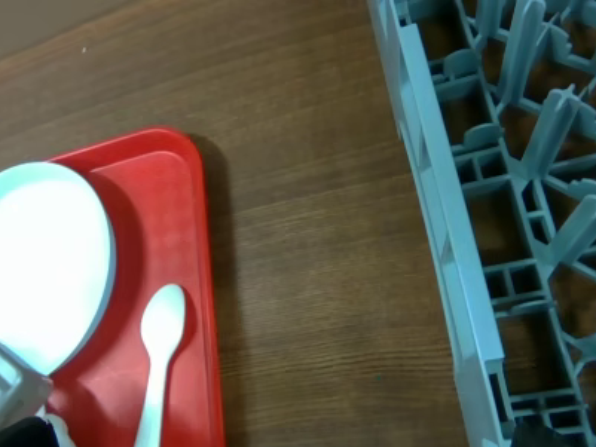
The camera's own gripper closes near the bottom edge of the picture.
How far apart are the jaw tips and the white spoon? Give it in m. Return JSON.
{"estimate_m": 0.253}

